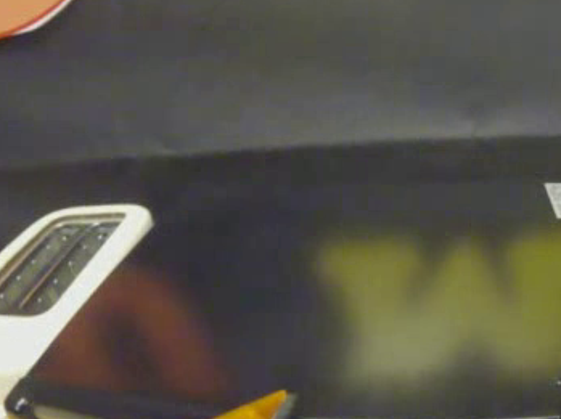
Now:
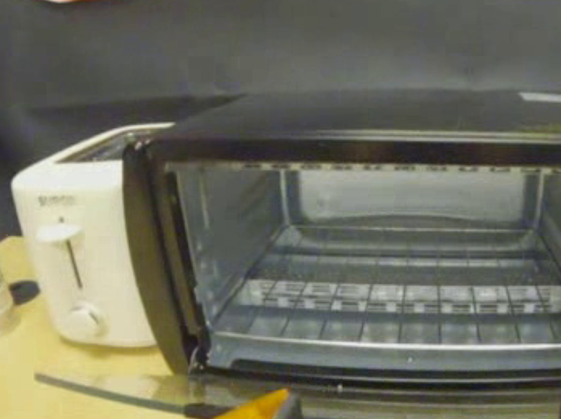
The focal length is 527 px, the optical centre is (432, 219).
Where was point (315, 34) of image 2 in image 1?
[274, 71]
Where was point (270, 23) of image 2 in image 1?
[215, 59]
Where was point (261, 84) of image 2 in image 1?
[212, 139]
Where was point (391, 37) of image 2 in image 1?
[372, 70]
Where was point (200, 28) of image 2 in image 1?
[129, 71]
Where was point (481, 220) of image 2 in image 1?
hidden
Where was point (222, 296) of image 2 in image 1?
out of view
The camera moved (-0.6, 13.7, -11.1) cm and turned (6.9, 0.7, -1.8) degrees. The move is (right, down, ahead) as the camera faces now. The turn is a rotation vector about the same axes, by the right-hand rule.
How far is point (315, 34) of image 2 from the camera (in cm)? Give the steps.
Same point in image 1: (274, 71)
Lens distortion: too large to triangulate
Depth by eye ≈ 53.9 cm
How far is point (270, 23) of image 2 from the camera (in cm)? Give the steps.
Same point in image 1: (215, 59)
Lens distortion: too large to triangulate
Depth by eye ≈ 52.9 cm
